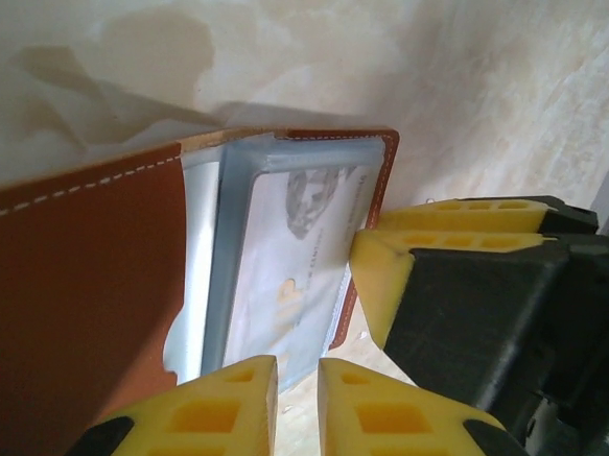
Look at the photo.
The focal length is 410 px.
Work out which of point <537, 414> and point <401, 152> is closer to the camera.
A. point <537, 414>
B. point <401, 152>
A
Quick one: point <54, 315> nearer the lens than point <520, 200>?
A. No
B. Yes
B
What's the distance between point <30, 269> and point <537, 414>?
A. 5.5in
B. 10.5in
A
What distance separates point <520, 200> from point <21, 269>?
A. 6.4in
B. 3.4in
A
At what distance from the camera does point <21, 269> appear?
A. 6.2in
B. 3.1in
B
